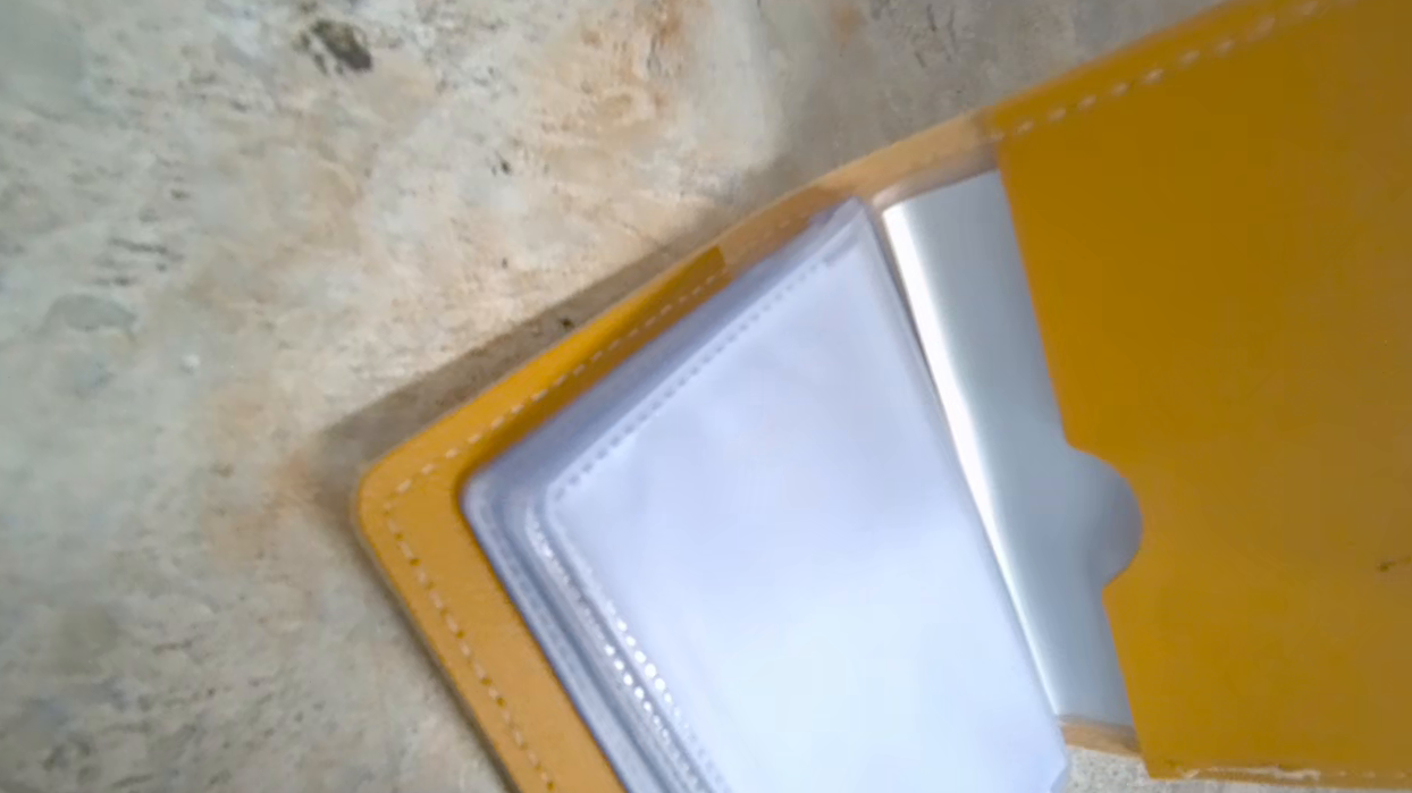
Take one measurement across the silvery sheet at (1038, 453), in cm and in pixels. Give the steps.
Physical span ≈ 7.9 cm
Edges: (938, 182), (1128, 697)
Span in pixels = √((1128 − 938)² + (697 − 182)²) = 549 px
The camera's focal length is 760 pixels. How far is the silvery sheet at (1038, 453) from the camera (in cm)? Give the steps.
Depth = focal length × physical span ÷ span in pixels = 760 × 7.9 ÷ 549 = 10.9 cm
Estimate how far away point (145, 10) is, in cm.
7.1
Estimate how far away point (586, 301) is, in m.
0.096
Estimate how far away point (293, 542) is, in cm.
7.9
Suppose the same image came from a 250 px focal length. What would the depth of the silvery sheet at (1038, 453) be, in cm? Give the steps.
Depth = focal length × physical span ÷ span in pixels = 250 × 7.9 ÷ 549 = 3.6 cm
